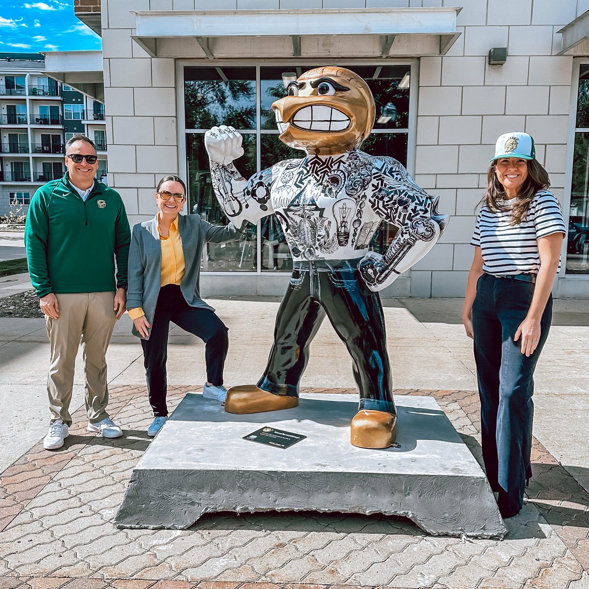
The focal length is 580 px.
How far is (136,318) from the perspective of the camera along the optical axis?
11.4 feet

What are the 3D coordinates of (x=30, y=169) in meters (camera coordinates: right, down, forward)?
(-23.52, -11.11, 51.25)

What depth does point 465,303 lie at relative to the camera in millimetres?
3070

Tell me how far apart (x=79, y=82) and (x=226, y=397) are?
8.35 meters

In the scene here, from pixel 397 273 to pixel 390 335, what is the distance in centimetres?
356

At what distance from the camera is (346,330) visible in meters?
3.12

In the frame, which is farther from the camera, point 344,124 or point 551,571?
point 344,124

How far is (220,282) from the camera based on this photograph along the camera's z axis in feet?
29.4

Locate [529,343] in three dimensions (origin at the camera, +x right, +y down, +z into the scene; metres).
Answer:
(1.04, 0.22, 2.54)

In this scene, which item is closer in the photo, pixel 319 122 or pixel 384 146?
pixel 319 122

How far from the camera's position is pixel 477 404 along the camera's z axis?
4359 mm

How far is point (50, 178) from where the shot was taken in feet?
163

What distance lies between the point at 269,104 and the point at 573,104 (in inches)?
175

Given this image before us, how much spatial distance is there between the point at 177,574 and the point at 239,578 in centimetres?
25

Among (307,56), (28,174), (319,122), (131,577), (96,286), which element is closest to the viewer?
(131,577)

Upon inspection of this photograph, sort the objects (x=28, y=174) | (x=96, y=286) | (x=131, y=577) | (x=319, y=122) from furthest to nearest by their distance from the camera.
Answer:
(x=28, y=174) → (x=96, y=286) → (x=319, y=122) → (x=131, y=577)

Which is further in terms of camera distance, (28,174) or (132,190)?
(28,174)

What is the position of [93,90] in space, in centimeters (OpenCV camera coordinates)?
(-367, -373, 1052)

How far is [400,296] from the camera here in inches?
350

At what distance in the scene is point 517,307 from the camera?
263 cm

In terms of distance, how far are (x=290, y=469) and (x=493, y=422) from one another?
1061mm

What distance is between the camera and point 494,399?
2.87m

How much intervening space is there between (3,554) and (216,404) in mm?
1355
